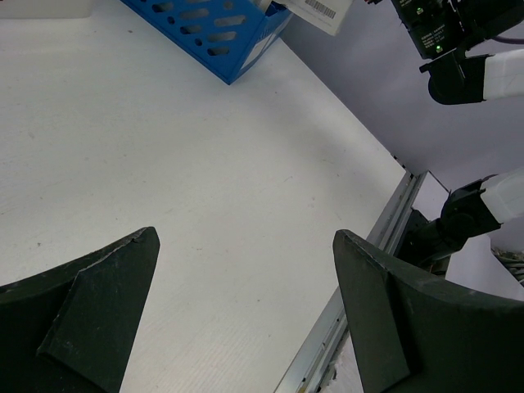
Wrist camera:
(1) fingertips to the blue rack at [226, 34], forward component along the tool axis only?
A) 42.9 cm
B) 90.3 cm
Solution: A)
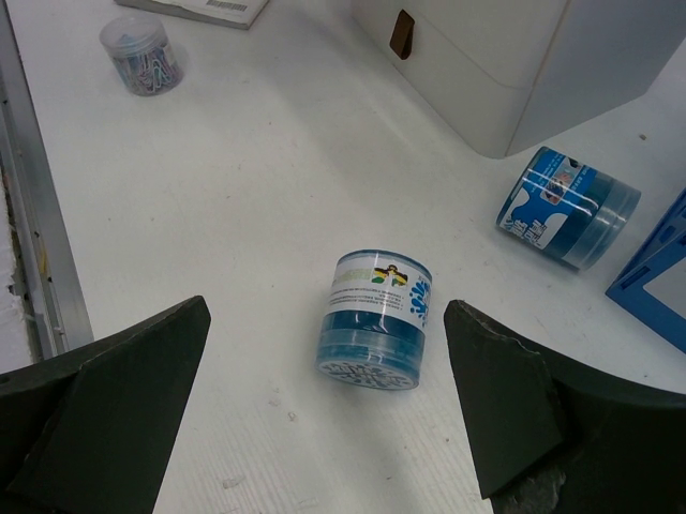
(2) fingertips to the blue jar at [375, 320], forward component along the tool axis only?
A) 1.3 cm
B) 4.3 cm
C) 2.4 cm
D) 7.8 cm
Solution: B)
